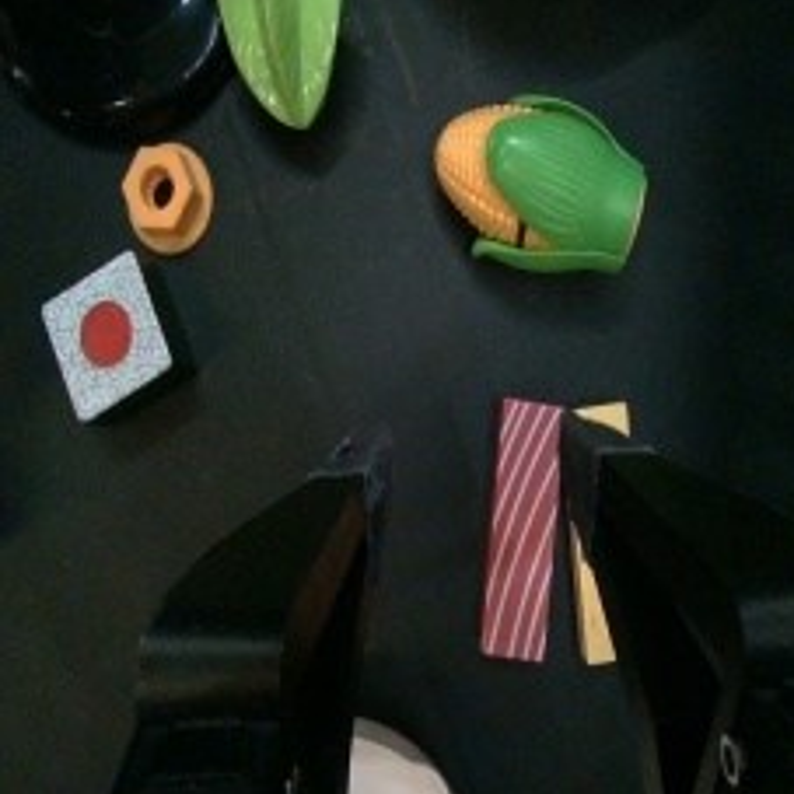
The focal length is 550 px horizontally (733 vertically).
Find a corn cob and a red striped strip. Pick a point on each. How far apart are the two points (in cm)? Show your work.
Corn cob: at (543, 187), depth ≈ 19.3 cm
Red striped strip: at (522, 522), depth ≈ 21.3 cm
Offset across the image ≈ 9.2 cm
Depth offset = 21.3 - 19.3 = 2.0 cm
Total distance = sqrt(offset across the image^2 + depth offset^2) = sqrt(9.2^2 + 2.0^2) = 9.4 cm
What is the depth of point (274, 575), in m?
0.084
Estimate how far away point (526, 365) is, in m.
0.223
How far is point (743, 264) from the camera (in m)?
0.230
